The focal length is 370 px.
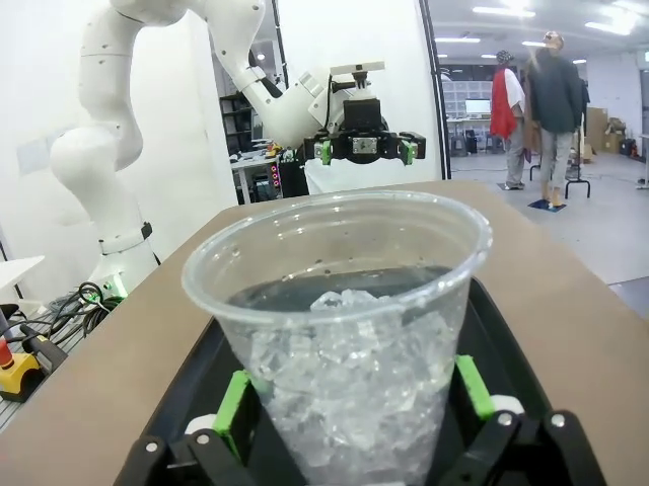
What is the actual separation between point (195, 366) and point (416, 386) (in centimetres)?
24.7

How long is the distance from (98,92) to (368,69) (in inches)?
19.51

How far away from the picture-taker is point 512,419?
0.089m

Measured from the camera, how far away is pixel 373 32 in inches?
74.08

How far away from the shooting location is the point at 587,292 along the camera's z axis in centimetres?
30.6

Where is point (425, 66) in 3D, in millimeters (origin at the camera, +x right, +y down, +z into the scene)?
(612, -1142, 1941)

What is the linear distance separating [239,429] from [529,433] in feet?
0.302

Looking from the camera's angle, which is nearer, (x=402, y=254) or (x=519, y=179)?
(x=402, y=254)

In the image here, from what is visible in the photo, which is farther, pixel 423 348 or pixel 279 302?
pixel 279 302

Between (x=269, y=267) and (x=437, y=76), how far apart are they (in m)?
2.254

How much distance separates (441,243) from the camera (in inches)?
4.48

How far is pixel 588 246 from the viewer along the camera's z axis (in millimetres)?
2369

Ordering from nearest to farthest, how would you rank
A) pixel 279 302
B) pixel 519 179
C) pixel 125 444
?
pixel 279 302
pixel 125 444
pixel 519 179

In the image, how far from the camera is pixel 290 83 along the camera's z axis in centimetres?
199.0

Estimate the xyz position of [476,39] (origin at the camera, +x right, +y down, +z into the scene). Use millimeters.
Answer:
(2494, -3530, 4875)

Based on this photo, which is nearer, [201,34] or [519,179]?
[201,34]

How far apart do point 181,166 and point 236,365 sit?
4.948 feet

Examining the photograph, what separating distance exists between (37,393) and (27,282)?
2.407m

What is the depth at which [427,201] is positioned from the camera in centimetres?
11.7

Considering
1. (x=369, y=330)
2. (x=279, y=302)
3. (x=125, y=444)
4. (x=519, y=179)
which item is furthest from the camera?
(x=519, y=179)

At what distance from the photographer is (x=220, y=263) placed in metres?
0.109

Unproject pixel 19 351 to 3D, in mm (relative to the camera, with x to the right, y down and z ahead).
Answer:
(-591, 190, 505)

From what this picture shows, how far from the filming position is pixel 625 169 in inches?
173.94
